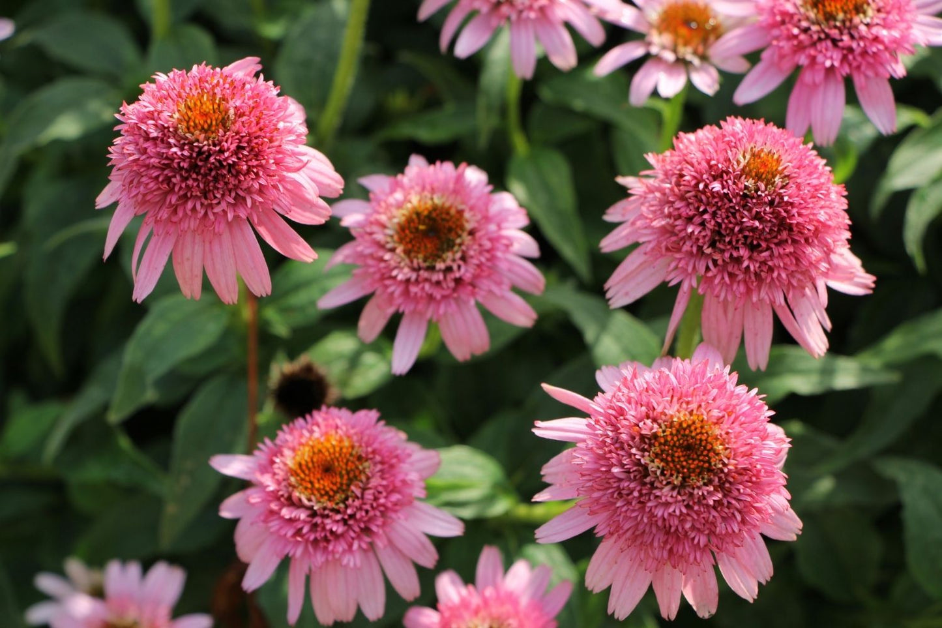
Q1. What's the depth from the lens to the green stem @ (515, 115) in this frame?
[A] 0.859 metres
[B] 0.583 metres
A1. [B] 0.583 metres

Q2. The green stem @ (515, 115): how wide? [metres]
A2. 0.005 metres

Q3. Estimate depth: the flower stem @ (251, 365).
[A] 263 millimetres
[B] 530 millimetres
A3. [B] 530 millimetres

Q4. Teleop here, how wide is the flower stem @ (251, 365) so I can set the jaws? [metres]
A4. 0.003 metres

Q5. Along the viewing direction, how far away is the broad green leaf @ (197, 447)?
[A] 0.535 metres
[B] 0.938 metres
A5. [A] 0.535 metres

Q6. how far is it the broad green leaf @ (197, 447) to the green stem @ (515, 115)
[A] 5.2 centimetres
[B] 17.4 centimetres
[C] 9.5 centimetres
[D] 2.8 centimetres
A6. [B] 17.4 centimetres

